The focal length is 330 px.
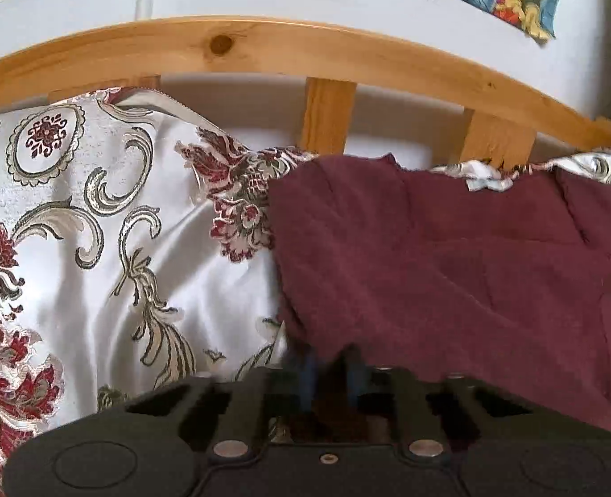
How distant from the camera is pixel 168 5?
0.27m

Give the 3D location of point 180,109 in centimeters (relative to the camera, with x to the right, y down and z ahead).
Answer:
(-11.6, -12.8, 27.3)

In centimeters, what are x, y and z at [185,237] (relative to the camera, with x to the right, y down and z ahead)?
(-8.3, -0.8, 22.2)

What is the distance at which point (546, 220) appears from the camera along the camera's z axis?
272 mm

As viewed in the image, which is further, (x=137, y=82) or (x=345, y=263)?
(x=137, y=82)

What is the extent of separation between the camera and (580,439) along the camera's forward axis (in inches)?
1.74

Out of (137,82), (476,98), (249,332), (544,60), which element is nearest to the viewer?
(249,332)

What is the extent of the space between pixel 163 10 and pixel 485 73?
360 mm

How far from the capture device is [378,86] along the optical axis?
1.037 ft

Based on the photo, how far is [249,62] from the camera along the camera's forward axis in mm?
267

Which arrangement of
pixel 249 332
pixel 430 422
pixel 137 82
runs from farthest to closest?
pixel 137 82
pixel 249 332
pixel 430 422

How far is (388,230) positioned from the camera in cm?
24.3

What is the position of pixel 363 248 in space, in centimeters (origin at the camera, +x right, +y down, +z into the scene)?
(3.8, 0.0, 21.6)

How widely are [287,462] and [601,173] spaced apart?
461mm

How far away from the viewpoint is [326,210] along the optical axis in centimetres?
23.8

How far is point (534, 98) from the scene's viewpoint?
1.052 feet

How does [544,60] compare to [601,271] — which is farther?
[544,60]

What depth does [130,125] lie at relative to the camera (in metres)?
0.23

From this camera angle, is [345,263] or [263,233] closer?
[345,263]

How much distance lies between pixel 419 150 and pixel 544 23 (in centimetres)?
32.3

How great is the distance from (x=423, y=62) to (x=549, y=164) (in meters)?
0.20

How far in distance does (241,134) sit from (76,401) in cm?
27.8

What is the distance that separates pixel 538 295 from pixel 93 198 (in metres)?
0.33
